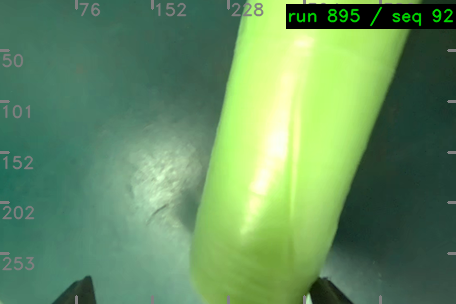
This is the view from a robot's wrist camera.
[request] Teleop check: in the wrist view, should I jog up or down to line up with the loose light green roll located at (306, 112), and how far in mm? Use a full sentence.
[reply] The up/down offset of the loose light green roll located at (306, 112) from the tool axis, in the gripper frame, is 61 mm up.
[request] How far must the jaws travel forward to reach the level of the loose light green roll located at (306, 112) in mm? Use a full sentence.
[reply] Only counting the approach direction, the loose light green roll located at (306, 112) is forward of the fingertip plane by 9 mm.
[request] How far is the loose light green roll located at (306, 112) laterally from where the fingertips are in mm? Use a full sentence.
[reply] The lateral offset of the loose light green roll located at (306, 112) from the gripper fingertips is 26 mm right.
